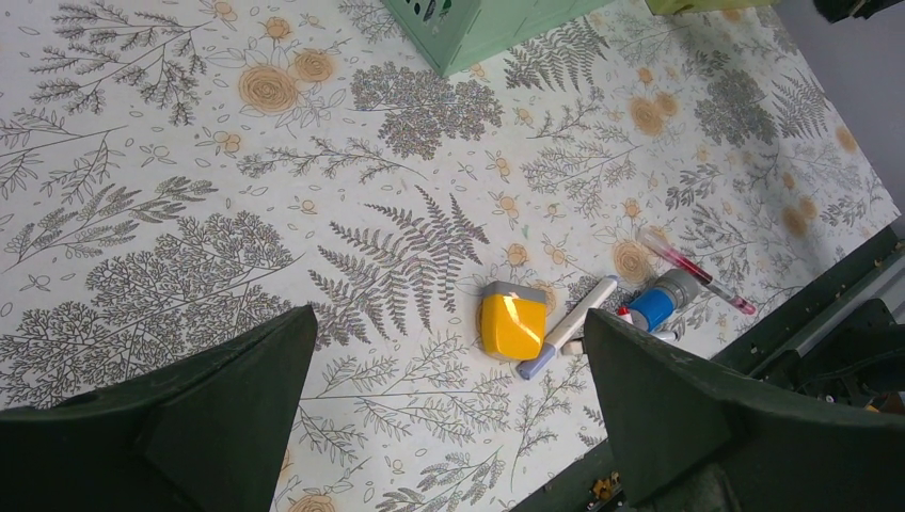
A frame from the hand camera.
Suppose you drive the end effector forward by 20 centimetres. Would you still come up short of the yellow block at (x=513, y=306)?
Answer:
nope
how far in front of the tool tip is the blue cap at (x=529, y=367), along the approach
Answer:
7.2 centimetres
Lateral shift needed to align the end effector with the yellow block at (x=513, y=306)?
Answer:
right 4.4 centimetres
